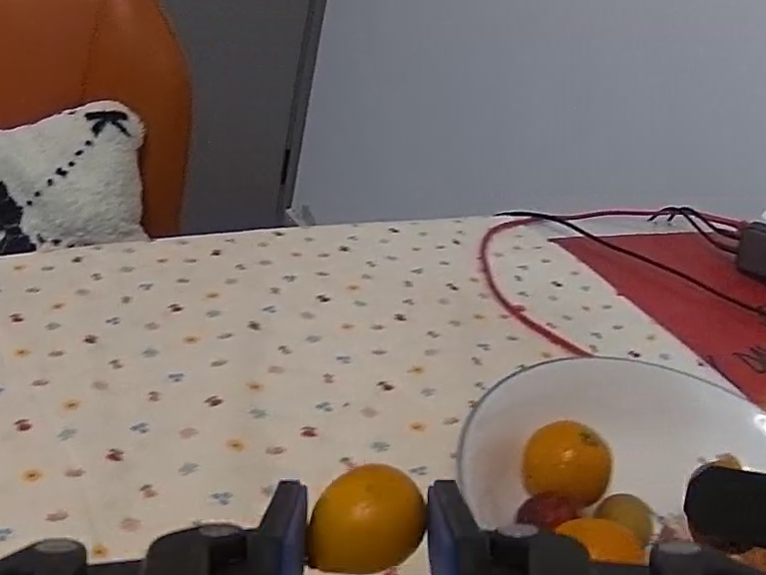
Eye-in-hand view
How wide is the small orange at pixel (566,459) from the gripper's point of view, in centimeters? 3.7 cm
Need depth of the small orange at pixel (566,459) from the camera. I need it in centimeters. 29.0 cm
